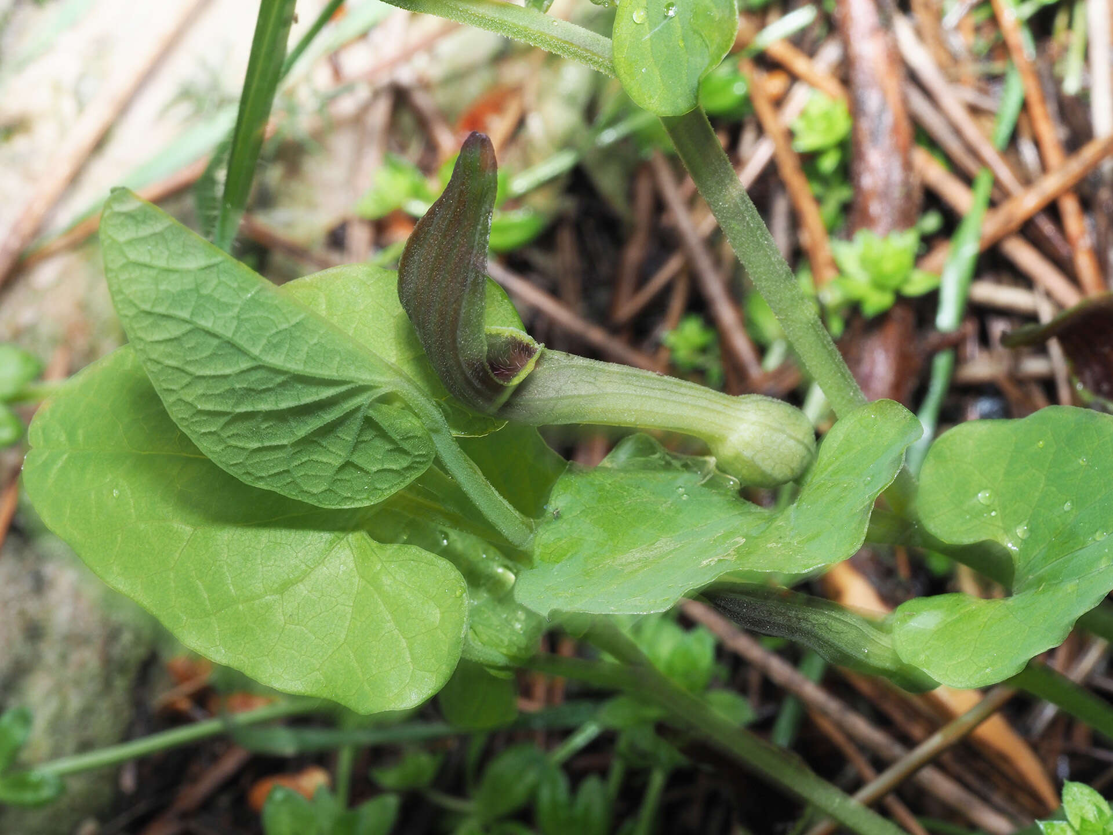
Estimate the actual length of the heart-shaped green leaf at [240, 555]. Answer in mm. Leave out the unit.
38
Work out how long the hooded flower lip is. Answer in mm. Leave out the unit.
19
